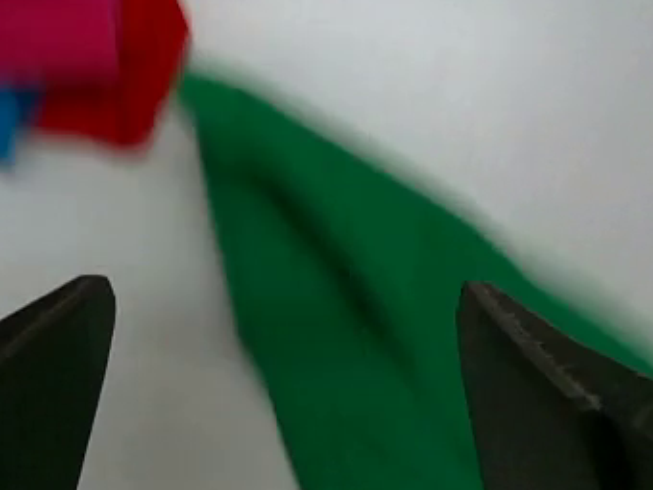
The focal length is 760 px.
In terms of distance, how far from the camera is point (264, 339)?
0.333 m

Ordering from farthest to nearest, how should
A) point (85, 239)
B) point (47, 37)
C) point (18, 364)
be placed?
point (85, 239) → point (47, 37) → point (18, 364)

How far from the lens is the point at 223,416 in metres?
0.334

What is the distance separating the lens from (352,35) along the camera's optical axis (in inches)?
12.81

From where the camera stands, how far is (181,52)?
0.315 m

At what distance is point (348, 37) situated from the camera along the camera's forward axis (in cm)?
32.5

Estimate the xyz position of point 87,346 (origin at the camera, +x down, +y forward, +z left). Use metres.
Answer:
(0.018, 0.137, 0.043)

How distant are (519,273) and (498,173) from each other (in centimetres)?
4.6

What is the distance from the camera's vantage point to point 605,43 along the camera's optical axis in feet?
1.104

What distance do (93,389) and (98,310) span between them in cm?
1.5

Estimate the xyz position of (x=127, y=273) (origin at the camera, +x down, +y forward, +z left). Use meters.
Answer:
(0.012, 0.325, 0.086)

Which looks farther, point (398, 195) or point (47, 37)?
point (398, 195)

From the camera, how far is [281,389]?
33.6 centimetres

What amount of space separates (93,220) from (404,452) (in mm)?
171

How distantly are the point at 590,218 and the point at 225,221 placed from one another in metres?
0.164

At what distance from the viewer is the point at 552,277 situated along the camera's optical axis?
13.53 inches

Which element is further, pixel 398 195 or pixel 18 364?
pixel 398 195

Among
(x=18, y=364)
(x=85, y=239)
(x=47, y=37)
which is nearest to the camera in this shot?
(x=18, y=364)

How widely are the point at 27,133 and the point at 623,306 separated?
0.273m

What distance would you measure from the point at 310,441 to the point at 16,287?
0.144m

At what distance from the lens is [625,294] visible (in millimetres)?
348

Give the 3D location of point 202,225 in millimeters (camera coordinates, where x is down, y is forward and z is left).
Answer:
(-9, 326, 54)

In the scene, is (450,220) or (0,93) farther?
(450,220)
